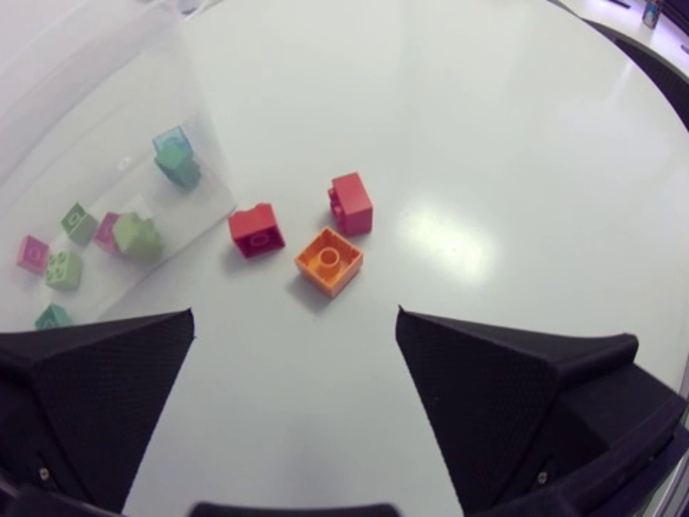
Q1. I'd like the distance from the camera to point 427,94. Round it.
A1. 12 in.

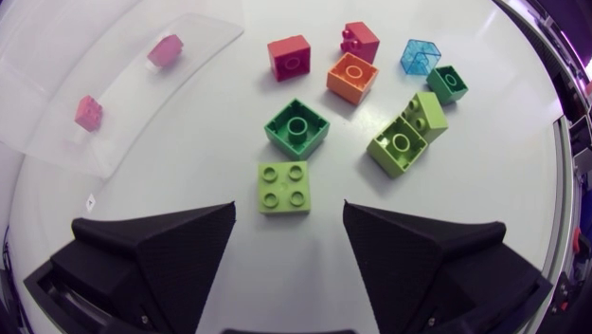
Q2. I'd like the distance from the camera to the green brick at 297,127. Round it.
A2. 6 in.

